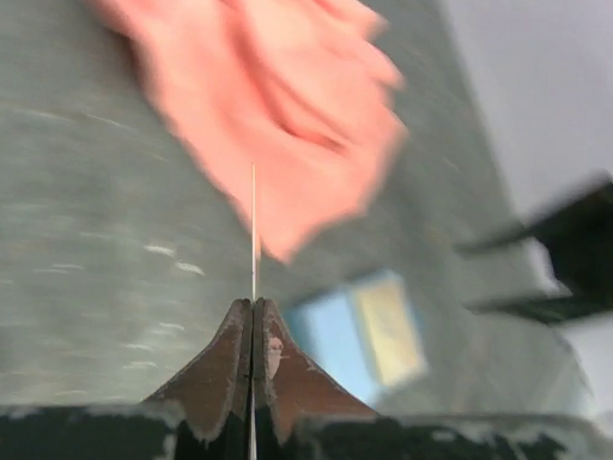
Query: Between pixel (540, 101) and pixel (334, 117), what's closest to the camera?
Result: pixel (334, 117)
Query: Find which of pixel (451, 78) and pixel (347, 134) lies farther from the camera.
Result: pixel (451, 78)
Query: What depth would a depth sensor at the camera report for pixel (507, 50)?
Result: 76.2 cm
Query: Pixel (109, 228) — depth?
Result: 31.7 cm
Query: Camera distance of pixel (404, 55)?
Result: 66.6 cm
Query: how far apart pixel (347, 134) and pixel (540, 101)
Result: 43.5 cm
